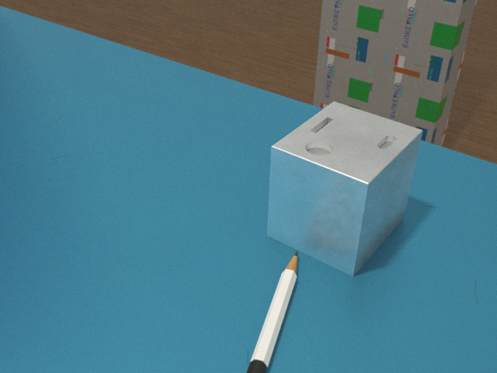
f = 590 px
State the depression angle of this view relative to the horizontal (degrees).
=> 35 degrees
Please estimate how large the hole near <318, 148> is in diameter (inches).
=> 0.7 inches
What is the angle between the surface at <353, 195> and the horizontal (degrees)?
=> 90 degrees
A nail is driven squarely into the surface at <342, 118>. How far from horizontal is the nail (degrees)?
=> 90 degrees
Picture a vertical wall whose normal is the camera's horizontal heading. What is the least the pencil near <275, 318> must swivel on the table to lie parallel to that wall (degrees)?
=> 74 degrees
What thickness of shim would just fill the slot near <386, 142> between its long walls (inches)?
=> 0.3 inches
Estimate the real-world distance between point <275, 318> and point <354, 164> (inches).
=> 4.0 inches
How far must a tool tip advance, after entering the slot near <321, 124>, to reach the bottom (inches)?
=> 0.2 inches
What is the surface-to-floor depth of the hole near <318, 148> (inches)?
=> 0.2 inches
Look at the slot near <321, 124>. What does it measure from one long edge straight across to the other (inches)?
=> 0.2 inches
